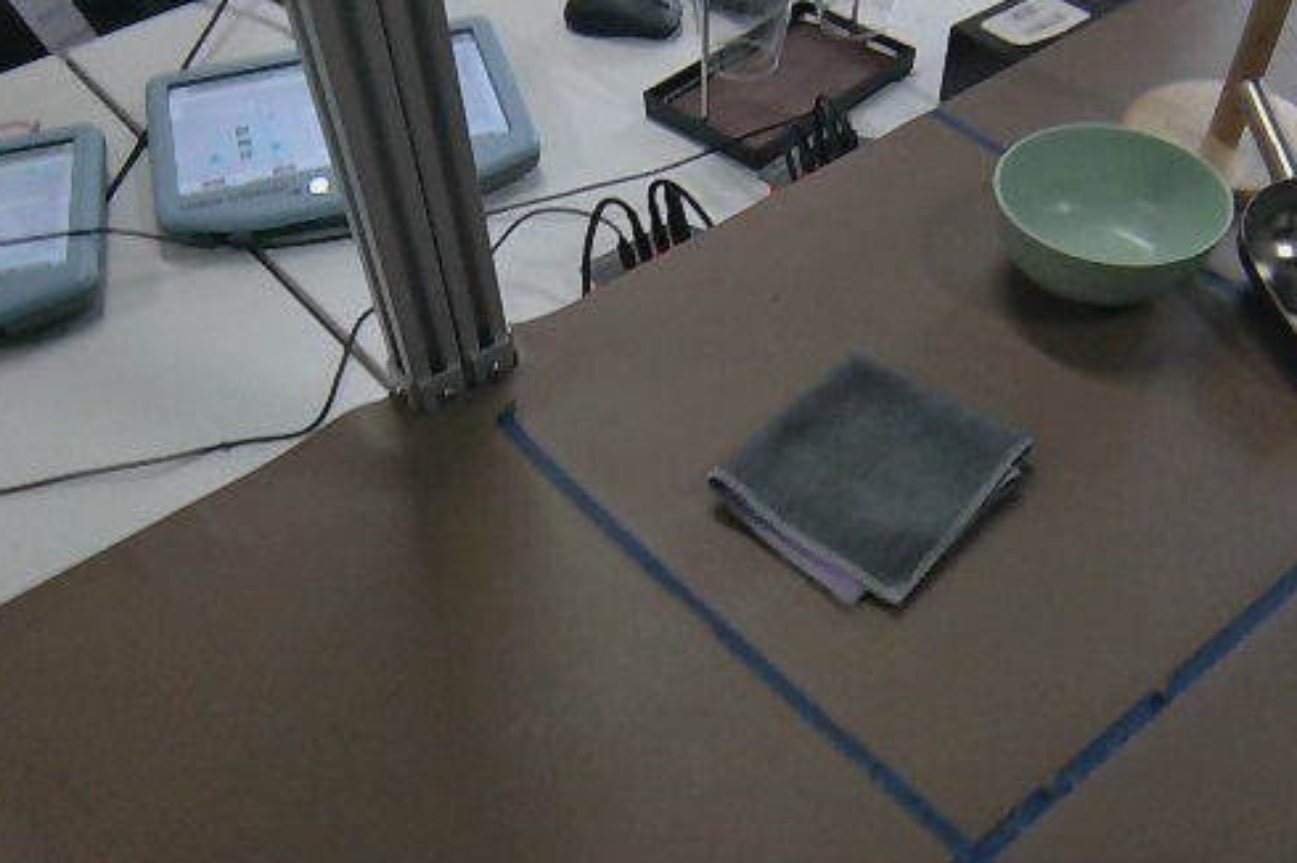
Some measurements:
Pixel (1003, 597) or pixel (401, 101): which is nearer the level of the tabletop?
Pixel (1003, 597).
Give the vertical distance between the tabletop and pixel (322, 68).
8.1 inches.
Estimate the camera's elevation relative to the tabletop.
19.2 inches.
